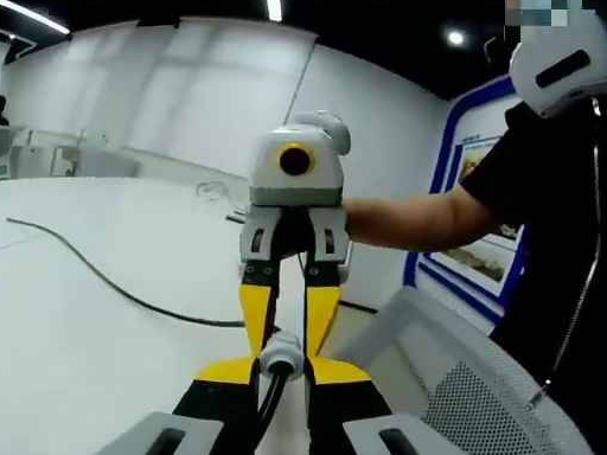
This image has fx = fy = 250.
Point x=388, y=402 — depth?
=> Maybe 0.21 meters.
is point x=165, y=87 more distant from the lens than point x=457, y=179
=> Yes.
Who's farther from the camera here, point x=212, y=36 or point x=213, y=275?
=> The farther one is point x=212, y=36.
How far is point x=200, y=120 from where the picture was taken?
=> Approximately 2.31 meters.
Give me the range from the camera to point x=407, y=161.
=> I'd estimate 2.38 meters.
